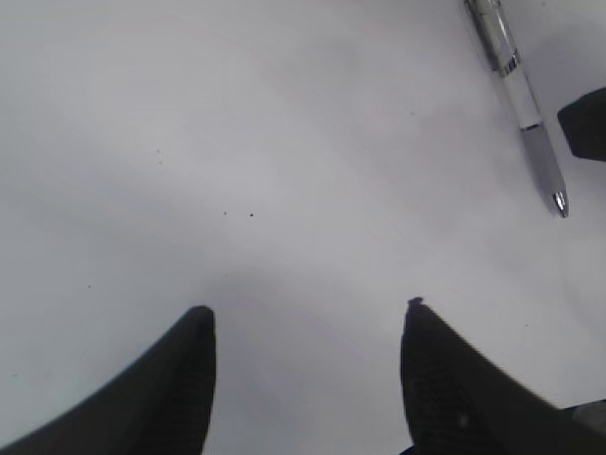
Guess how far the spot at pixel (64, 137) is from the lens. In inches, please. approx. 8.2 in
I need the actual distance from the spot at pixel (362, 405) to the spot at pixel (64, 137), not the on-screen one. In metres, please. approx. 0.184 m
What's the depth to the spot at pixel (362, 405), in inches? approx. 9.7 in
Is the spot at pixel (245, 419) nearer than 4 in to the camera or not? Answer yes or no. no
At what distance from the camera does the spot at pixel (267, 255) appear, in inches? approx. 9.1 in
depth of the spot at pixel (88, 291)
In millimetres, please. approx. 215 mm
